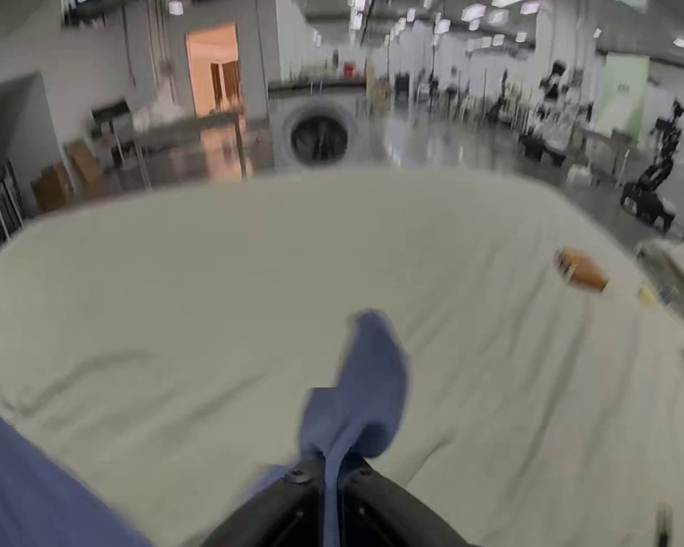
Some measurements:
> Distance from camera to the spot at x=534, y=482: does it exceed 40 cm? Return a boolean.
False
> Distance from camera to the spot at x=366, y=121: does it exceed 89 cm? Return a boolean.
True
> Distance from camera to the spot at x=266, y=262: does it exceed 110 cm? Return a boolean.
False
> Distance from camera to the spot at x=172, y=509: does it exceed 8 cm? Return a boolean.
True
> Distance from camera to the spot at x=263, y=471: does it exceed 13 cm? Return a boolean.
True
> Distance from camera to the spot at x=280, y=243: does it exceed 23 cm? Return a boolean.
True
